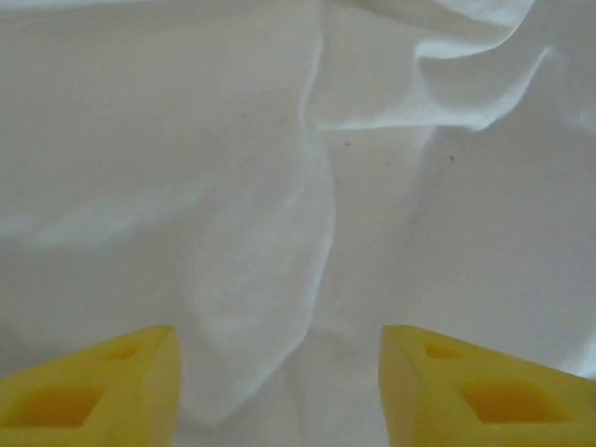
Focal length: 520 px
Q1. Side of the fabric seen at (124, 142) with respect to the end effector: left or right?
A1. left

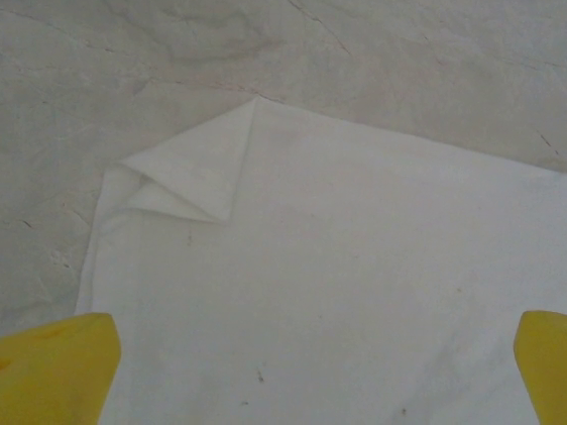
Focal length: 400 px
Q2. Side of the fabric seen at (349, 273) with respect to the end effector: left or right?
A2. right

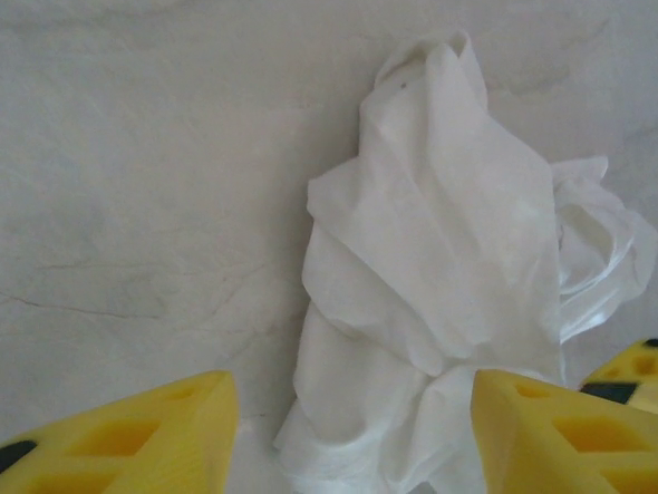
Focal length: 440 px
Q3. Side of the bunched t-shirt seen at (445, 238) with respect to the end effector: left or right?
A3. right

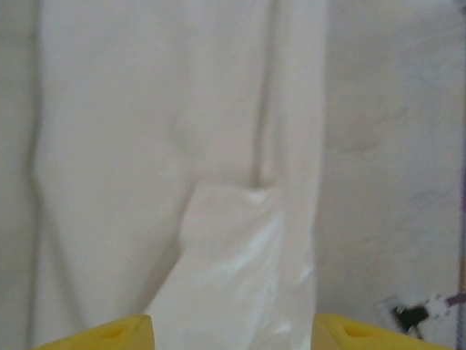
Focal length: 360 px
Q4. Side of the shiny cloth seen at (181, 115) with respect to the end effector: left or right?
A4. left

